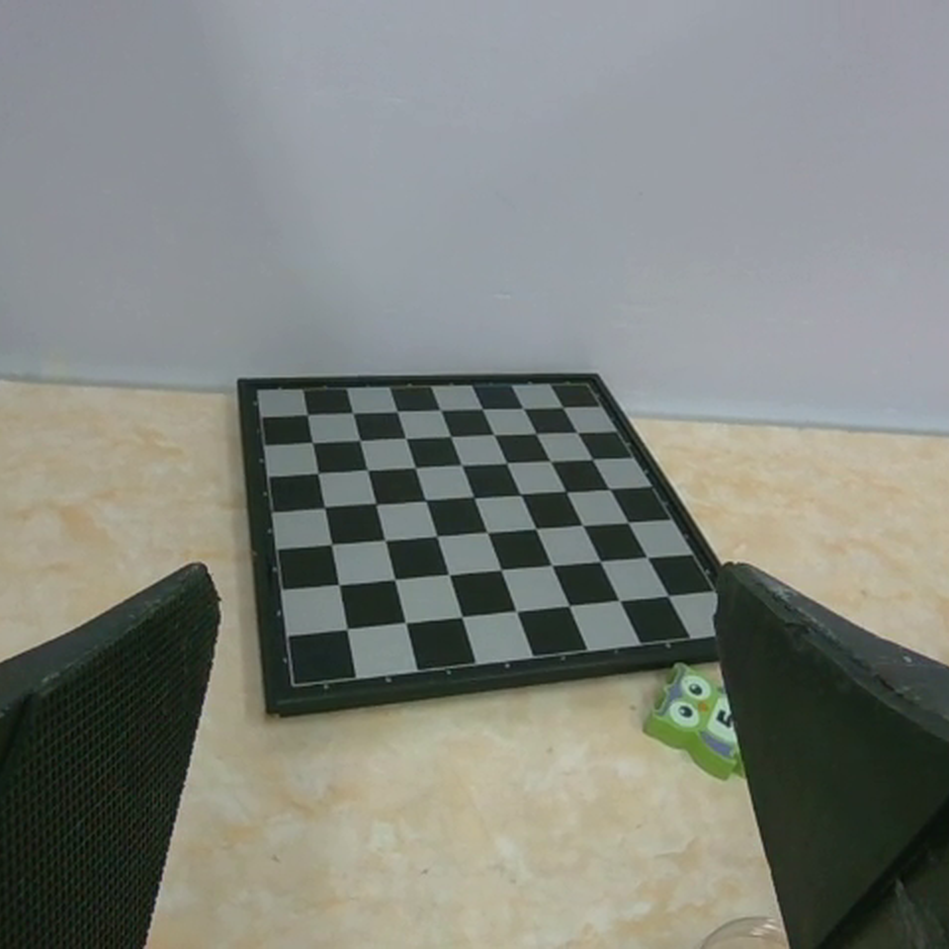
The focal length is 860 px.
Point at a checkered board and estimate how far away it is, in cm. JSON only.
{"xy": [485, 558], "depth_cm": 57.1}
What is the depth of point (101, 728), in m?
0.100
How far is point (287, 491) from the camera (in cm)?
59.6
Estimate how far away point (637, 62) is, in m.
0.603
